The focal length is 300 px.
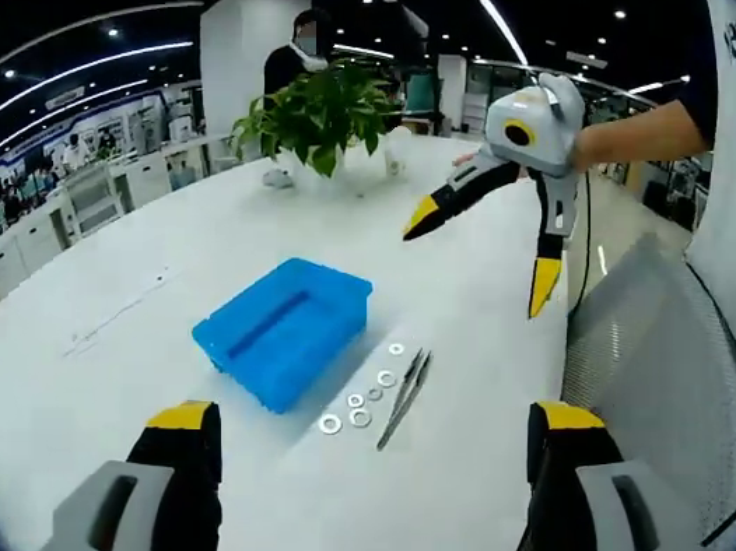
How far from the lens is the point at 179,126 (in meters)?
2.390

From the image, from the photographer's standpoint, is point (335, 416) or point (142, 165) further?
point (142, 165)

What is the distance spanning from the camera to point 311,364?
0.871ft

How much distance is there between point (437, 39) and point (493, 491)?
2.308 metres

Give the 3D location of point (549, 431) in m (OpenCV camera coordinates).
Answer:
(0.062, 0.053, 0.076)

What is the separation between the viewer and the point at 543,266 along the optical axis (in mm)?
216

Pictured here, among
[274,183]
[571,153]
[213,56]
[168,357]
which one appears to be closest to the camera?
[571,153]

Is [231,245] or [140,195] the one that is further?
[140,195]

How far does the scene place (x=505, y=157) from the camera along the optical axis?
0.766 feet

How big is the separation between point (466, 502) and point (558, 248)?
0.221 metres

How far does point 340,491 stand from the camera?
18.0cm

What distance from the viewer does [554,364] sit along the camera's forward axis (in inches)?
10.80

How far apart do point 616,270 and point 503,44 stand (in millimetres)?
5861

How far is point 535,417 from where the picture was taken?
93 millimetres

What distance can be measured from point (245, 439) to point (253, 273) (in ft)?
0.885

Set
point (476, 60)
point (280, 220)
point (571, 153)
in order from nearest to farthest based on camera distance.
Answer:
point (571, 153) → point (280, 220) → point (476, 60)

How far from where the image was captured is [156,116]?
2.418 meters

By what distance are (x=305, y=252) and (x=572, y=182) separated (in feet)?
1.306

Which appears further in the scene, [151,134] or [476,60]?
[476,60]

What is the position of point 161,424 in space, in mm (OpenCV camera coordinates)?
(-72, 52, 74)

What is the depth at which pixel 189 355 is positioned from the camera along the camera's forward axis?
285 mm

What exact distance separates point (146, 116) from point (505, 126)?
3.862m

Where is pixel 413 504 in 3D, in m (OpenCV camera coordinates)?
(0.033, 0.171, 0.169)
